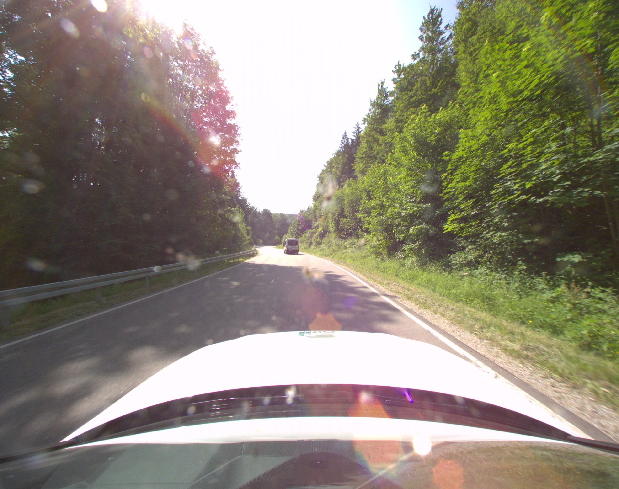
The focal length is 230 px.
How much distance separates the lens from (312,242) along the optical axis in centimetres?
5359

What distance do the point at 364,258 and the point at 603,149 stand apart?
1649cm

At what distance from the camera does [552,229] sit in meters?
6.29

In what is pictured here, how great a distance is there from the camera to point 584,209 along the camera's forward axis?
6.25 metres

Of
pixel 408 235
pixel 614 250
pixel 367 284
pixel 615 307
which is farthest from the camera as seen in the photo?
pixel 408 235

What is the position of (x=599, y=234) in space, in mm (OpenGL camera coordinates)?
(7211, 222, -5845)

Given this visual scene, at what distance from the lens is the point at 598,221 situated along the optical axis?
19.4 feet

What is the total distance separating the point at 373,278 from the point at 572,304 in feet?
19.2

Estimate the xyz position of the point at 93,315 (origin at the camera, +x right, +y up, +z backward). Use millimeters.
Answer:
(-5154, -1675, -5420)

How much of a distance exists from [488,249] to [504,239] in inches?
76.5

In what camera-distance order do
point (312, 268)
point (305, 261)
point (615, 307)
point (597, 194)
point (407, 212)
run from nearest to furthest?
point (615, 307) → point (597, 194) → point (407, 212) → point (312, 268) → point (305, 261)

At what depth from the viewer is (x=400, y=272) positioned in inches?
464

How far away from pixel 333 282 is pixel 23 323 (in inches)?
324

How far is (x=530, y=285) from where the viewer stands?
6.16 meters

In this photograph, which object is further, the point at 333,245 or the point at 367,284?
the point at 333,245

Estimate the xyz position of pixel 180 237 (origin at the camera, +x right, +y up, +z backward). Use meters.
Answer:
(-11.99, 0.53, -20.85)

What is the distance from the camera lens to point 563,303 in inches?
188

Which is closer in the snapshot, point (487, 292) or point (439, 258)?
point (487, 292)

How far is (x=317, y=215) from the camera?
232 ft

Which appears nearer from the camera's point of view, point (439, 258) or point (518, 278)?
point (518, 278)

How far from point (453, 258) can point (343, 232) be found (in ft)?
93.8

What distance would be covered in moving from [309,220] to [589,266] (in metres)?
71.1

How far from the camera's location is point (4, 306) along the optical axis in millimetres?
4444
